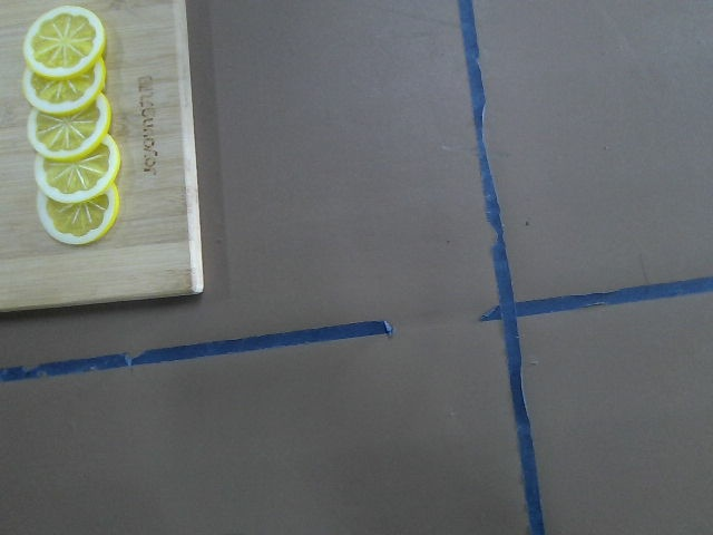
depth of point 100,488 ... 14.4 inches.
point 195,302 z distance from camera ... 14.5 inches.
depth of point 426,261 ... 14.2 inches.
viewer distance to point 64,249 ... 14.2 inches.
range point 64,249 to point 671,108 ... 17.1 inches.
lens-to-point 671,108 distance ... 13.9 inches.
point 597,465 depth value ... 13.5 inches.
